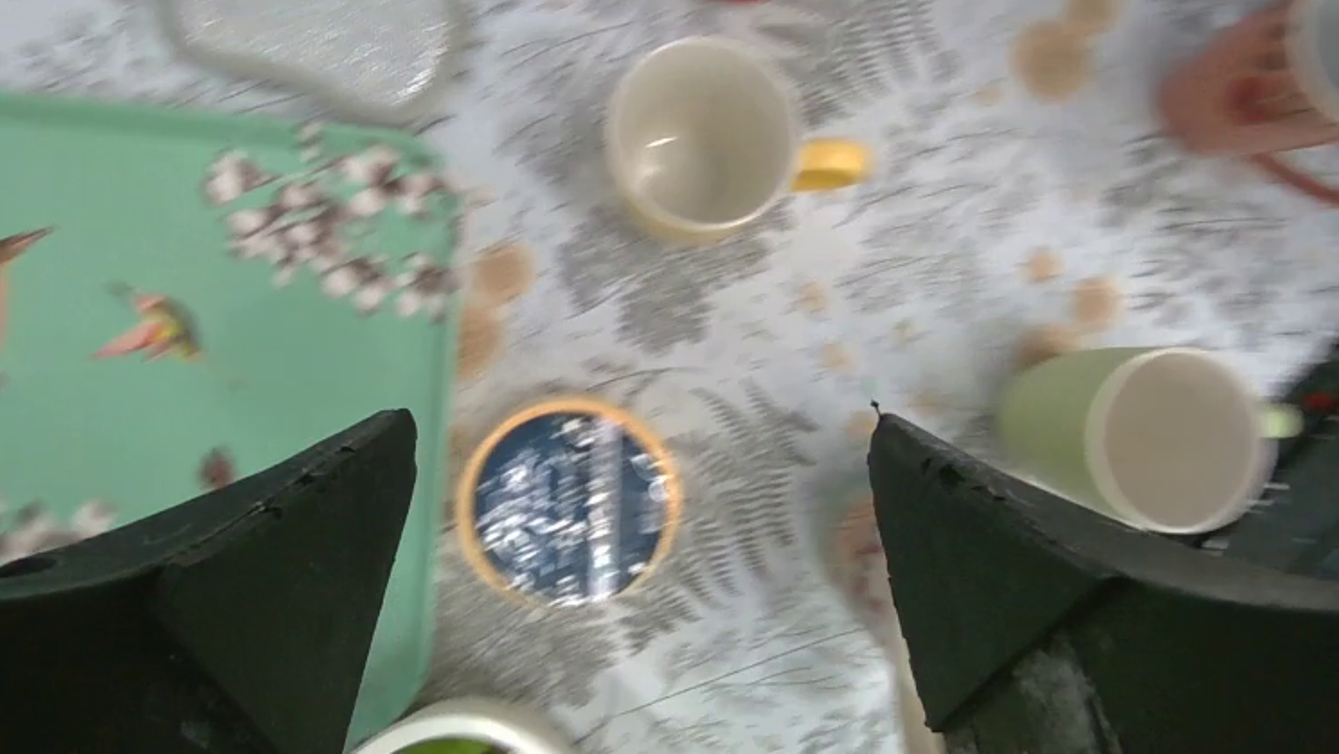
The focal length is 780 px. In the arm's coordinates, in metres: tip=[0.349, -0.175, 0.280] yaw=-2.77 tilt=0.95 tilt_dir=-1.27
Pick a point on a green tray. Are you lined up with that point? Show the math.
Green tray: pixel (98, 305)
Where the gripper would land, going straight down: (596, 403)
Error right in the picture ≈ -0.252 m
Error up in the picture ≈ 0.048 m
Picture right, in the arm's axes = (cos(yaw), sin(yaw)) = (cos(-2.77), sin(-2.77)) = (-0.932, -0.363)
Picture up, in the arm's axes = (-sin(yaw), cos(yaw)) = (0.363, -0.932)
Move = error right × picture right + error up × picture up = -0.252 × (-0.932, -0.363) + 0.048 × (0.363, -0.932) = (0.252, 0.047) m
New position = tip + move = (0.349, -0.175) + (0.252, 0.047) = (0.601, -0.128) m
Length of the move = √(0.252² + 0.047²) = 0.256 m
Lined up (within 0.02 m)? 0.256 ≥ 0.02, so no
